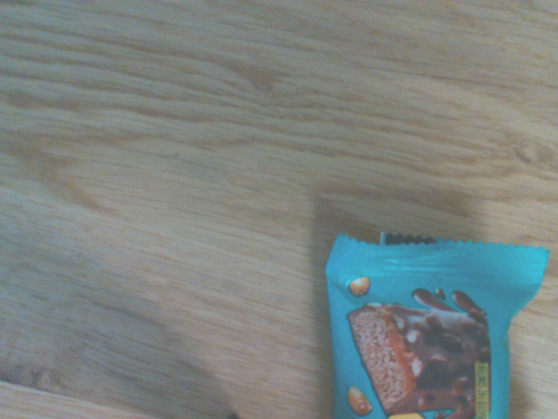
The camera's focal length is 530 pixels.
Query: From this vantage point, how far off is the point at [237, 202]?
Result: 15.0 centimeters.
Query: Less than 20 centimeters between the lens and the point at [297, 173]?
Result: Yes.
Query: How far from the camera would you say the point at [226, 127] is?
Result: 15.0 centimeters.
